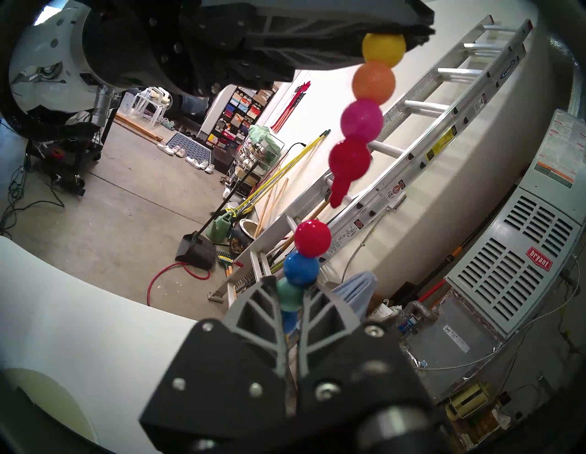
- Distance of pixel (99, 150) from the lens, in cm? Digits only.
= 175
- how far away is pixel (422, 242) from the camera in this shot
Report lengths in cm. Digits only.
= 117
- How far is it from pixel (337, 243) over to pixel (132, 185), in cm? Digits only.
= 205
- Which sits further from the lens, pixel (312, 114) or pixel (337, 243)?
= pixel (312, 114)
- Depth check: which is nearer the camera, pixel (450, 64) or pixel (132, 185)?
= pixel (450, 64)
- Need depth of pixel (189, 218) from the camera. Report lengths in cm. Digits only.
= 220
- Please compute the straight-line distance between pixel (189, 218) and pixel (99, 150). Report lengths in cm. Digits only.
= 104
